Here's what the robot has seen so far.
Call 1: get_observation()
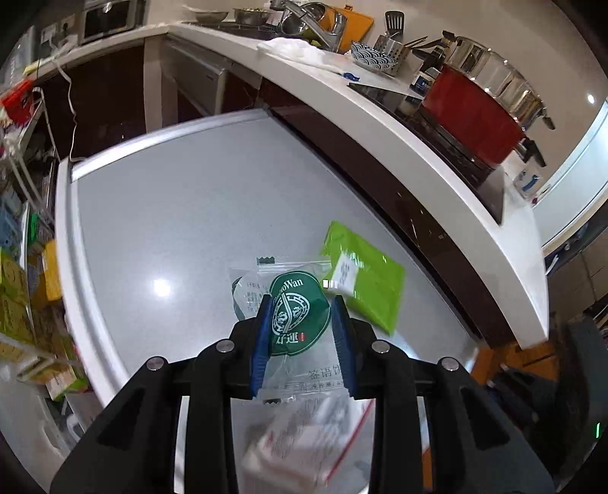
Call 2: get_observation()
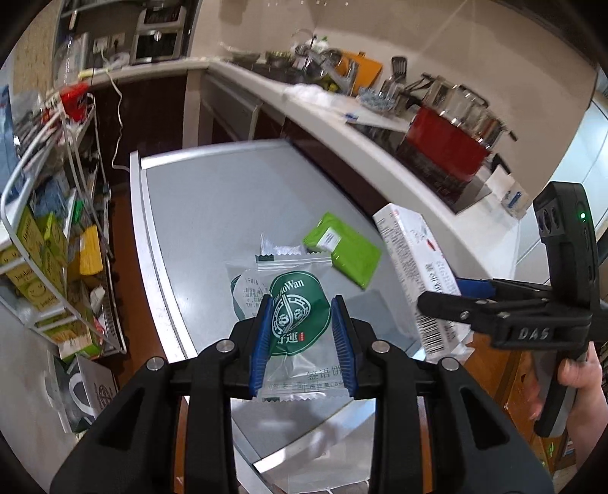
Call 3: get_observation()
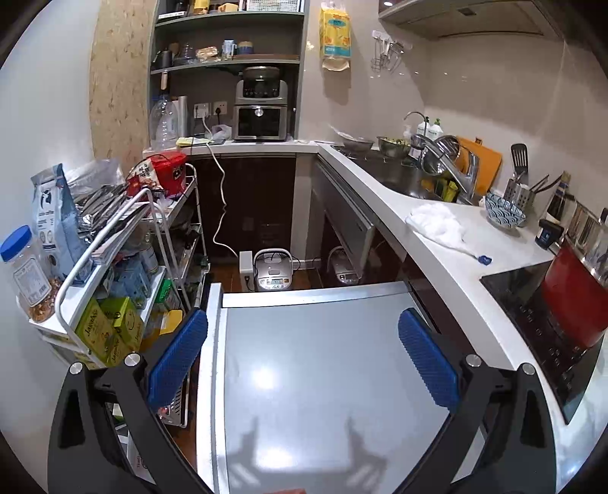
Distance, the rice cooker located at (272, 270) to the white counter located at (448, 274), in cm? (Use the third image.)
104.5cm
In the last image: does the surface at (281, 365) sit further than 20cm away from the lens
yes
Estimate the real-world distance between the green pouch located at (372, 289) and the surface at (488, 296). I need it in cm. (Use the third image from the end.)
15.3cm
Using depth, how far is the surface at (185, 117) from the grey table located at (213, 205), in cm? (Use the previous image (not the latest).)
113.2cm
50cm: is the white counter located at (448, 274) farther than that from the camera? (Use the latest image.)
no
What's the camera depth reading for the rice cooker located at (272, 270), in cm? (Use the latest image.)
126.6cm
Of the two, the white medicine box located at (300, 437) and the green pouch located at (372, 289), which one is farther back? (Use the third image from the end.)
the green pouch
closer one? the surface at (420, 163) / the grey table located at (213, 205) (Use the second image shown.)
the grey table located at (213, 205)
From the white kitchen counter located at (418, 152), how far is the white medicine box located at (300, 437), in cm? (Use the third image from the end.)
28.8cm
